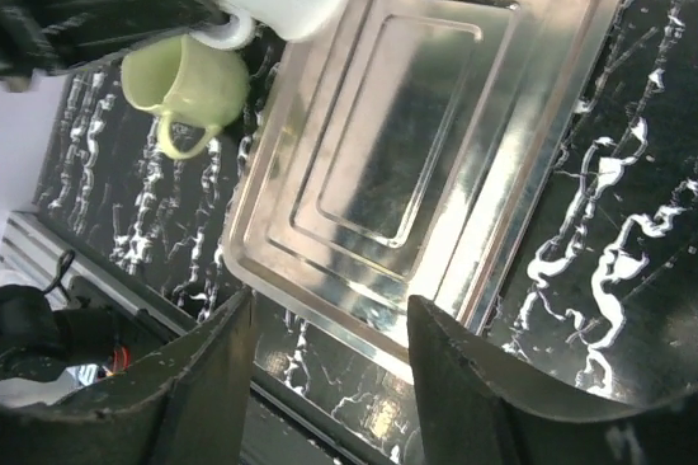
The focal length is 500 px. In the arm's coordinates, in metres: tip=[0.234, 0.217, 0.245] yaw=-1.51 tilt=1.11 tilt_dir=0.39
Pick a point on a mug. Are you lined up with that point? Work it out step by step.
Mug: pixel (180, 80)
Spot straight below the gripper: (519, 304)
Offset right in the image ≈ -0.240 m
Offset up in the image ≈ 0.189 m
Image right, in the arm's axes = (cos(yaw), sin(yaw)) = (cos(-1.51), sin(-1.51)) = (0.061, -0.998)
Image up, in the arm's axes = (-sin(yaw), cos(yaw)) = (0.998, 0.061)
Move = offset right × image right + offset up × image up = -0.240 × (0.061, -0.998) + 0.189 × (0.998, 0.061) = (0.174, 0.251) m
New position = tip + move = (0.234, 0.217) + (0.174, 0.251) = (0.408, 0.468) m
Length of the move = √(0.174² + 0.251²) = 0.305 m
Lined up (within 0.02 m)? 0.305 ≥ 0.02, so no
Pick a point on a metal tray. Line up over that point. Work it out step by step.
Metal tray: pixel (416, 120)
Spot straight below the gripper: (519, 304)
Offset right in the image ≈ -0.067 m
Offset up in the image ≈ 0.145 m
Image right, in the arm's axes = (cos(yaw), sin(yaw)) = (cos(-1.51), sin(-1.51)) = (0.061, -0.998)
Image up, in the arm's axes = (-sin(yaw), cos(yaw)) = (0.998, 0.061)
Move = offset right × image right + offset up × image up = -0.067 × (0.061, -0.998) + 0.145 × (0.998, 0.061) = (0.141, 0.076) m
New position = tip + move = (0.234, 0.217) + (0.141, 0.076) = (0.375, 0.293) m
Length of the move = √(0.141² + 0.076²) = 0.160 m
Lined up to begin with (within 0.02 m)? 0.160 ≥ 0.02, so no
